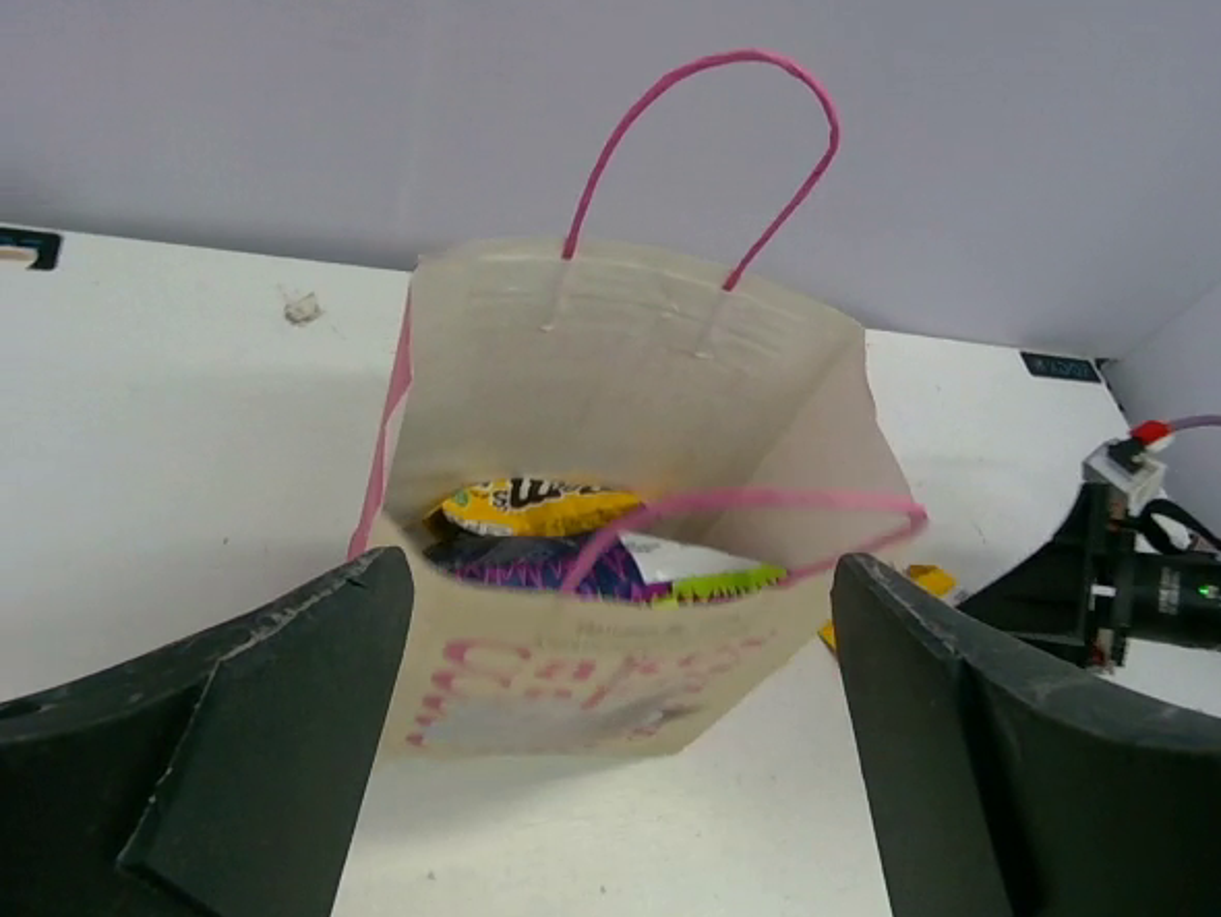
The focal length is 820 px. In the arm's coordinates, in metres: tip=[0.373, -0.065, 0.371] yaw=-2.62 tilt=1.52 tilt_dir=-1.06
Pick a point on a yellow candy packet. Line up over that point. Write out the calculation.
Yellow candy packet: pixel (528, 508)
Spot straight below the gripper: (394, 886)
Offset right in the picture: about 0.027 m
Offset up in the picture: about 0.174 m
Picture right, in the arm's axes = (cos(yaw), sin(yaw)) = (cos(-2.62), sin(-2.62)) = (-0.867, -0.498)
Picture up, in the arm's axes = (-sin(yaw), cos(yaw)) = (0.498, -0.867)
Move = offset right * picture right + offset up * picture up = 0.027 * (-0.867, -0.498) + 0.174 * (0.498, -0.867) = (0.063, -0.164) m
Target = tip + move = (0.373, -0.065) + (0.063, -0.164) = (0.436, -0.229) m
Length of the move = sqrt(0.063^2 + (-0.164)^2) = 0.176 m
Already lined up (within 0.02 m)? 0.176 >= 0.02, so no
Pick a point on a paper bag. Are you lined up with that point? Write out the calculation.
Paper bag: pixel (663, 367)
Spot straight below the gripper: (394, 886)
Offset right in the picture: about 0.067 m
Offset up in the picture: about 0.205 m
Picture right, in the arm's axes = (cos(yaw), sin(yaw)) = (cos(-2.62), sin(-2.62)) = (-0.867, -0.498)
Picture up, in the arm's axes = (-sin(yaw), cos(yaw)) = (0.498, -0.867)
Move = offset right * picture right + offset up * picture up = 0.067 * (-0.867, -0.498) + 0.205 * (0.498, -0.867) = (0.044, -0.211) m
Target = tip + move = (0.373, -0.065) + (0.044, -0.211) = (0.417, -0.276) m
Length of the move = sqrt(0.044^2 + (-0.211)^2) = 0.216 m
Lined up (within 0.02 m)? 0.216 >= 0.02, so no
